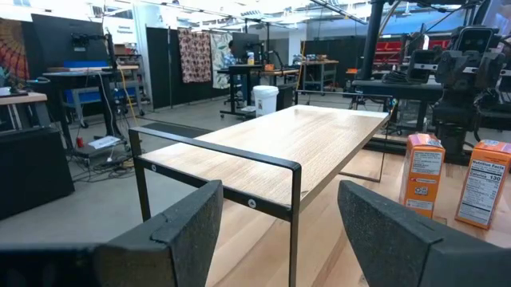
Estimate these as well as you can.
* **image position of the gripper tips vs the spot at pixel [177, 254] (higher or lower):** Higher
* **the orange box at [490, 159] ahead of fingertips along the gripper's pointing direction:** 23.9 centimeters
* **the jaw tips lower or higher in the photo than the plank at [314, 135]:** Lower
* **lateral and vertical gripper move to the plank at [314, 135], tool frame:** 6.9 centimeters to the right, 5.5 centimeters down
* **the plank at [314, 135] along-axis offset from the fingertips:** 24.7 centimeters
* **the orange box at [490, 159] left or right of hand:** Right
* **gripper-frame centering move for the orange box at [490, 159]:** 31.9 centimeters to the right, 8.6 centimeters down
